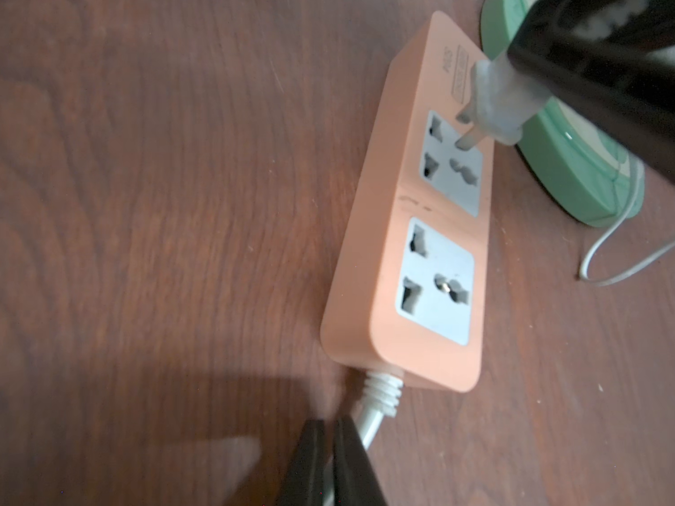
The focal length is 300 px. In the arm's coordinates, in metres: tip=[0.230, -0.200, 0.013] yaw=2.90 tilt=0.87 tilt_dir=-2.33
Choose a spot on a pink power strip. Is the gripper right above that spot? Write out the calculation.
Pink power strip: at (378, 241)
Spot straight below the gripper: (323, 417)
Error right in the picture ≈ 0.007 m
Error up in the picture ≈ 0.052 m
Picture right, in the arm's axes = (cos(yaw), sin(yaw)) = (cos(2.90), sin(2.90)) = (-0.971, 0.239)
Picture up, in the arm's axes = (-sin(yaw), cos(yaw)) = (-0.239, -0.971)
Move = error right × picture right + error up × picture up = 0.007 × (-0.971, 0.239) + 0.052 × (-0.239, -0.971) = (-0.019, -0.049) m
Goal = tip + move = (0.230, -0.200) + (-0.019, -0.049) = (0.211, -0.249) m
Length of the move = √((-0.019)² + (-0.049)²) = 0.053 m
Lined up (within 0.02 m)? 0.053 ≥ 0.02, so no
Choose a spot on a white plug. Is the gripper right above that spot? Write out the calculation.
White plug: at (494, 106)
Spot straight below the gripper: (323, 417)
Error right in the picture ≈ 0.037 m
Error up in the picture ≈ 0.093 m
Picture right, in the arm's axes = (cos(yaw), sin(yaw)) = (cos(2.90), sin(2.90)) = (-0.971, 0.239)
Picture up, in the arm's axes = (-sin(yaw), cos(yaw)) = (-0.239, -0.971)
Move = error right × picture right + error up × picture up = 0.037 × (-0.971, 0.239) + 0.093 × (-0.239, -0.971) = (-0.058, -0.081) m
Goal = tip + move = (0.230, -0.200) + (-0.058, -0.081) = (0.172, -0.281) m
Length of the move = √((-0.058)² + (-0.081)²) = 0.100 m
Lined up (within 0.02 m)? 0.100 ≥ 0.02, so no
